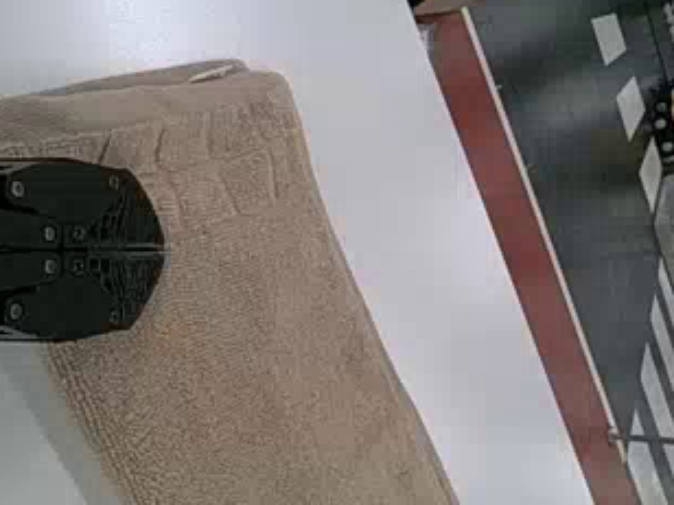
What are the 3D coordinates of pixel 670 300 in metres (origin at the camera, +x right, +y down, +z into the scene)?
(3.842, 0.555, 5.560)

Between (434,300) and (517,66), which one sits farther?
(517,66)

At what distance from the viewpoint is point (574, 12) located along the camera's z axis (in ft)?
16.191

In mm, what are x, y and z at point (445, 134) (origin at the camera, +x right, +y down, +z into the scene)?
(98, -107, 431)

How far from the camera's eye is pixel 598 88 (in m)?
5.035

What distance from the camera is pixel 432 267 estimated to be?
0.377 metres

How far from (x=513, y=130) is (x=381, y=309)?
9.519 feet

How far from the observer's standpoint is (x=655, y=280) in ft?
17.157

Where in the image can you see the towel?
(228, 307)

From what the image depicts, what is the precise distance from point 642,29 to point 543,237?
8.112 metres

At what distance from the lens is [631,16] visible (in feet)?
25.889

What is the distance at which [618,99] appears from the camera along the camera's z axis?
571.1 centimetres

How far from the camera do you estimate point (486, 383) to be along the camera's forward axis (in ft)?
1.327

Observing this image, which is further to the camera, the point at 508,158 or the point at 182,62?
the point at 508,158

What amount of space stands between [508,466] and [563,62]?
458.7cm

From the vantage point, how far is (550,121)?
3.546 metres

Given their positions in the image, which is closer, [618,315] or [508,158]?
[508,158]

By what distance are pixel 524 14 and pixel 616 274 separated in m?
2.244
